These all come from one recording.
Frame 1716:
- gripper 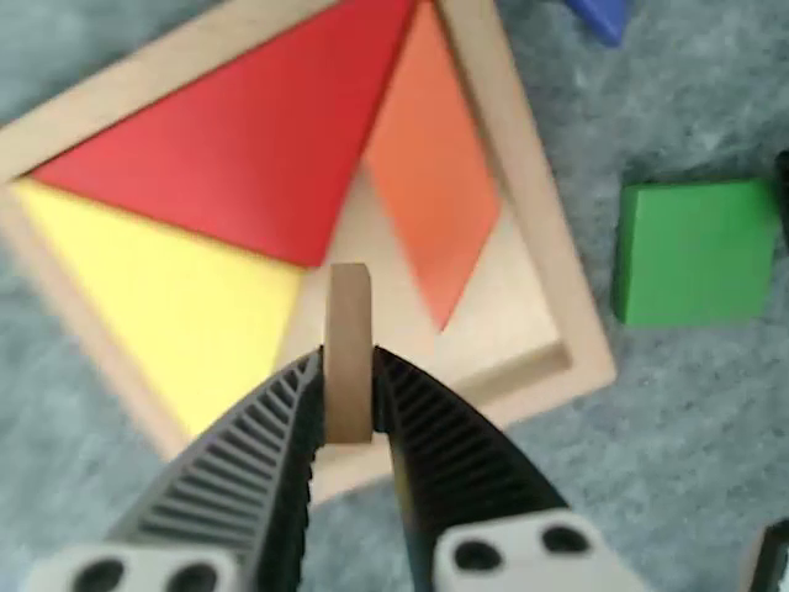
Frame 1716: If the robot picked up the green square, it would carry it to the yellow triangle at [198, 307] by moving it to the left in the frame.
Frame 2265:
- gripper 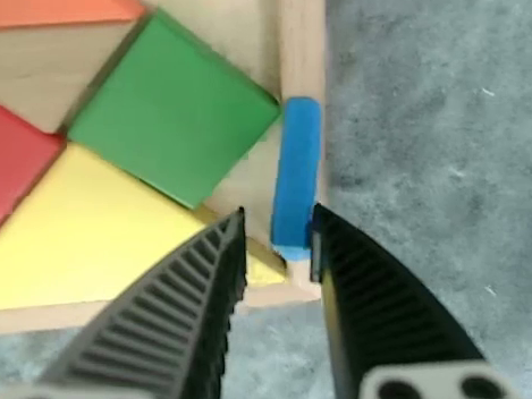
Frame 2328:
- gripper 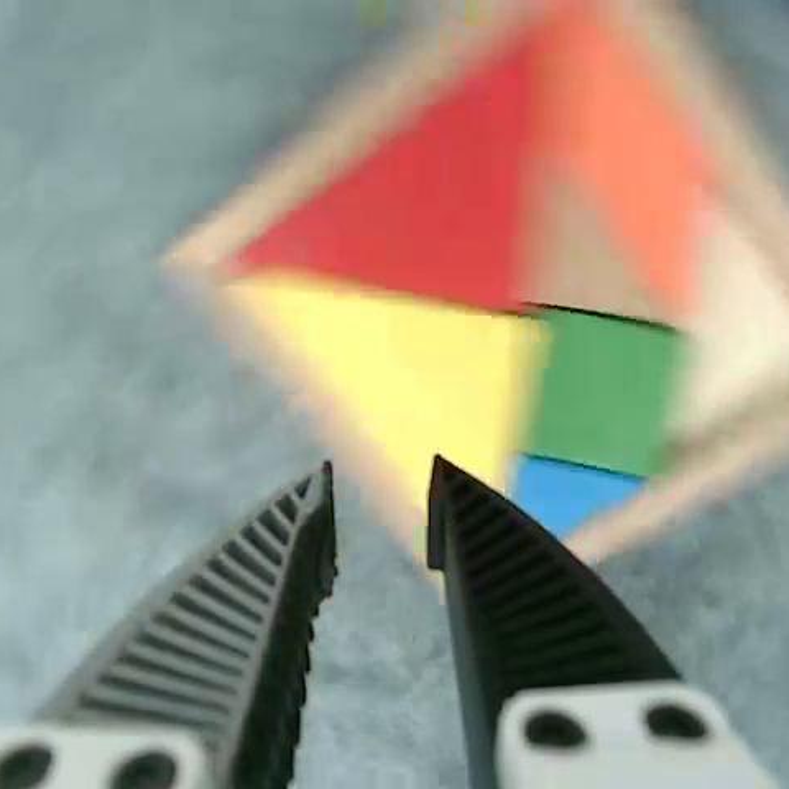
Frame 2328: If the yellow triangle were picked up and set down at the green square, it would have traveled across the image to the right.
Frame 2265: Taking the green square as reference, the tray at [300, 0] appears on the right side in the photo.
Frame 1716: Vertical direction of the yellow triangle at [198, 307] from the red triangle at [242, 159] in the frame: down
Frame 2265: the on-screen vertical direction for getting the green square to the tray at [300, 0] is up
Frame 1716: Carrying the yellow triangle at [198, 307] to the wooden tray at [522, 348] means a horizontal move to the right in the frame.
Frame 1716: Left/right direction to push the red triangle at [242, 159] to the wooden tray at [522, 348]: right.
